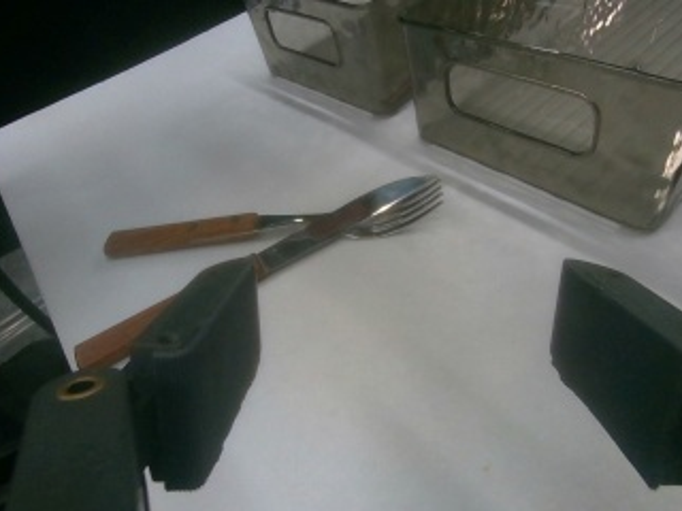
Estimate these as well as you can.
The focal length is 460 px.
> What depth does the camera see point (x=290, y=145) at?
0.325m.
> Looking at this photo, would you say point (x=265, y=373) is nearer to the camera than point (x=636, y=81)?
No.
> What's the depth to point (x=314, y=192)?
0.284m.
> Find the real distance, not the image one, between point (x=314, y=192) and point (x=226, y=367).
0.210m.
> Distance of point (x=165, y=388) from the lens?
0.069m.
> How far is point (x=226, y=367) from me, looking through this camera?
0.082m.
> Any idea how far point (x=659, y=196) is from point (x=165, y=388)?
0.209m.
